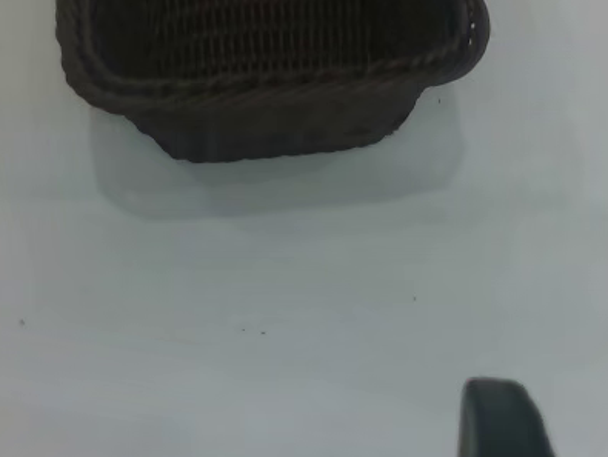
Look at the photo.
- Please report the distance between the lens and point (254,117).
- About 42.1 cm from the camera.
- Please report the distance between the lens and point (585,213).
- About 50.6 cm from the camera.
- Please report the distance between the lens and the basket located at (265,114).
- About 41.8 cm from the camera.
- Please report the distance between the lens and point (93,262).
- About 47.3 cm from the camera.
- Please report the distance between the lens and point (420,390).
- About 45.4 cm from the camera.
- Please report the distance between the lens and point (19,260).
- About 47.0 cm from the camera.
